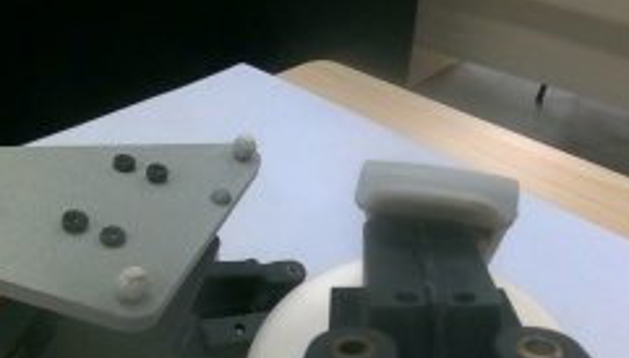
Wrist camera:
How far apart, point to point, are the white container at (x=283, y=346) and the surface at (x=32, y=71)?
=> As the crow flies, the white container at (x=283, y=346) to the surface at (x=32, y=71) is 75.1 centimeters.
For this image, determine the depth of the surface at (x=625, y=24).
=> The depth of the surface at (x=625, y=24) is 126.2 centimeters.
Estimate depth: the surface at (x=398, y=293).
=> The picture puts the surface at (x=398, y=293) at a depth of 8.1 centimeters.
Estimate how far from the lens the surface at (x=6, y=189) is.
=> Along the camera's viewing axis, the surface at (x=6, y=189) is 11.3 centimeters out.
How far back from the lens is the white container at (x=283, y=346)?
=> The white container at (x=283, y=346) has a depth from the camera of 13.2 centimeters.
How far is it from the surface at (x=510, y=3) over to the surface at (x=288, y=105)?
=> The vector from the surface at (x=510, y=3) to the surface at (x=288, y=105) has a length of 112.0 centimeters.
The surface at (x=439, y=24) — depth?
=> Seen from the camera, the surface at (x=439, y=24) lies at a depth of 157.2 centimeters.
